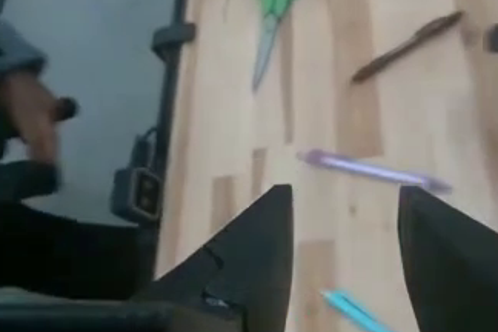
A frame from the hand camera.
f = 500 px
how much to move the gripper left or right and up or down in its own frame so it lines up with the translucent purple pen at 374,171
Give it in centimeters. 5.9 centimeters right, then 15.4 centimeters down
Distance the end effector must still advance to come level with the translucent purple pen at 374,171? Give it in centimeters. About 32.1 centimeters
